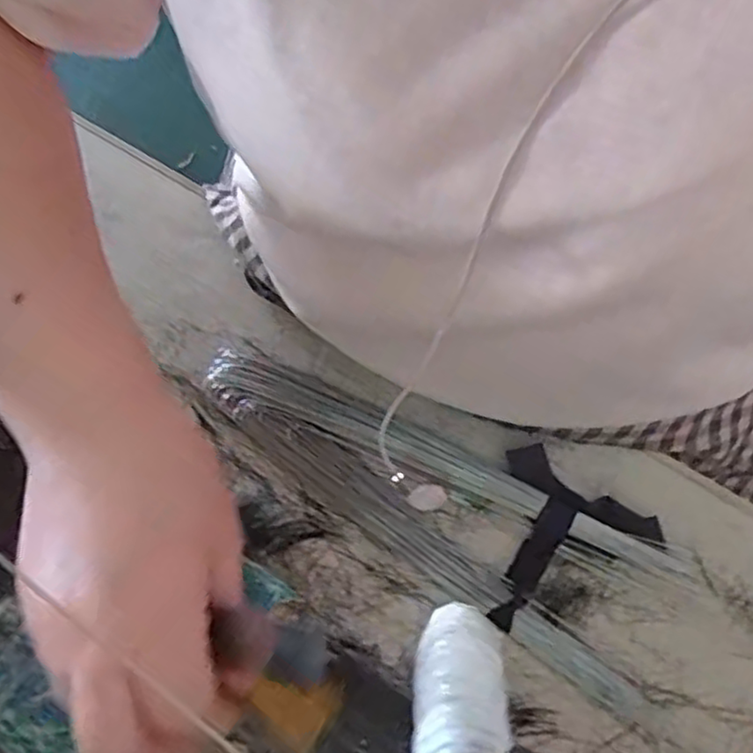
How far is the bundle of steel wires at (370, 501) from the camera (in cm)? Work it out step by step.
Edges: (215, 357), (656, 578)
Physical size ≈ 25.8 cm
Size in pixels = √((656 - 215)² + (578 - 357)²) = 493 px
Focal length ≈ 700 px
Depth = focal length × physical size / size in pixels = 700 × 25.8 / 493 = 36.6 cm
